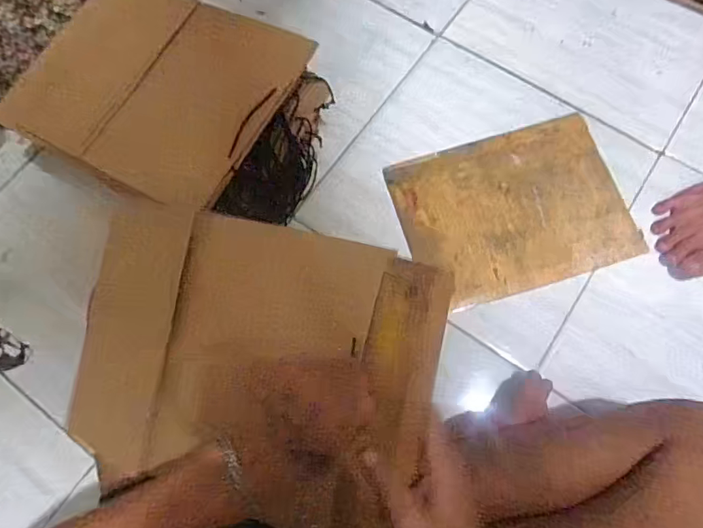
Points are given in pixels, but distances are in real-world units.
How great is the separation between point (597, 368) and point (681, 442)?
8.23 inches

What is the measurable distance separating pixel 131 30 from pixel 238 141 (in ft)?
0.88

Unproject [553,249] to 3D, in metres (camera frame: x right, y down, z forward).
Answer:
(0.284, -0.021, 0.650)

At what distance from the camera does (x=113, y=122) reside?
571 millimetres

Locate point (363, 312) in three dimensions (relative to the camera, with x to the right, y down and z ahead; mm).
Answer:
(10, 38, 381)

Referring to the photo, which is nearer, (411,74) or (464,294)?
(464,294)

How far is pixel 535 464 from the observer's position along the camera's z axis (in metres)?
0.45

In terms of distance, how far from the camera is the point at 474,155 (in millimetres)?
703

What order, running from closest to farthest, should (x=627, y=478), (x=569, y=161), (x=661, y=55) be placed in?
(x=627, y=478), (x=569, y=161), (x=661, y=55)

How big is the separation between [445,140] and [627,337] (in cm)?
37.8

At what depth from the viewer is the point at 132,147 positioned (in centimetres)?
56.1

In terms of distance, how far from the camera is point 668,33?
776 millimetres

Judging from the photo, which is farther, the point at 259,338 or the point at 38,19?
the point at 38,19

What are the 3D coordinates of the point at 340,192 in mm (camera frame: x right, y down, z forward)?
(-16, -109, 706)

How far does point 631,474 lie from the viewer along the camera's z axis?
1.361 ft

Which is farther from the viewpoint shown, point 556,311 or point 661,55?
point 661,55

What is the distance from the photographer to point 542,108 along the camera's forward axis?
2.356 feet

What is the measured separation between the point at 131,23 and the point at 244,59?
0.654 feet

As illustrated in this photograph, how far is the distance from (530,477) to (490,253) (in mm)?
300

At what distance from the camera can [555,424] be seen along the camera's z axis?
0.46 metres

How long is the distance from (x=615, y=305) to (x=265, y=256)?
48.1 cm

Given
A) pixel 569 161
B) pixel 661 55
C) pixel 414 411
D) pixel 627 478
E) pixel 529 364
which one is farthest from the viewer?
pixel 661 55

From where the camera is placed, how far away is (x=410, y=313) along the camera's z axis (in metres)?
0.37
